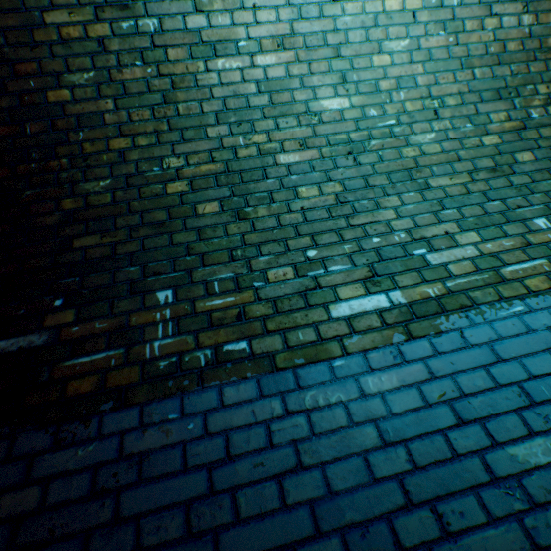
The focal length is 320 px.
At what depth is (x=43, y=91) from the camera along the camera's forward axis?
6.51 ft

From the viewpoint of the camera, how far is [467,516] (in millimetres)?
1017

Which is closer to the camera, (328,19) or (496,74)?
(328,19)

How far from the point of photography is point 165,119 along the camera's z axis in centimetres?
207

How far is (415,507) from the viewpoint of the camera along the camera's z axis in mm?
1033

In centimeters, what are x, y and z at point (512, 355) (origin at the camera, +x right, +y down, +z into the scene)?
(101, 34, 138)

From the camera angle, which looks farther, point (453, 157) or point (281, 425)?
point (453, 157)

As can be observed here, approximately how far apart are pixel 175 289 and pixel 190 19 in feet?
5.98

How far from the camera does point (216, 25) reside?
83.9 inches

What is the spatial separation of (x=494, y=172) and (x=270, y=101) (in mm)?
1578

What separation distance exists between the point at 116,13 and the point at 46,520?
8.75 ft

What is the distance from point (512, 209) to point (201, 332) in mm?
1973

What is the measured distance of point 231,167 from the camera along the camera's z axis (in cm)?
204

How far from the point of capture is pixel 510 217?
75.9 inches

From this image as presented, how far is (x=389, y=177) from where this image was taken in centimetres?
209

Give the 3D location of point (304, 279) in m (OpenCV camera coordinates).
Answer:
(0.15, 0.02, 1.65)

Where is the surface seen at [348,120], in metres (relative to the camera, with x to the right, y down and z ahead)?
(0.50, -1.08, 2.22)

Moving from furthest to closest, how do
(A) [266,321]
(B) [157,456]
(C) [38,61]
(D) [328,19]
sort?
(D) [328,19]
(C) [38,61]
(A) [266,321]
(B) [157,456]

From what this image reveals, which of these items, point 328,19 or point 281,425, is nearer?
point 281,425

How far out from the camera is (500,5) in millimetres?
2441

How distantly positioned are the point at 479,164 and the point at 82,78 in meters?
2.66

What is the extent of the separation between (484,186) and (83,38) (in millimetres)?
2729

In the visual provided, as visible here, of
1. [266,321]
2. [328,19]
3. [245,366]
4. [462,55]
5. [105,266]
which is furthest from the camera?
[462,55]
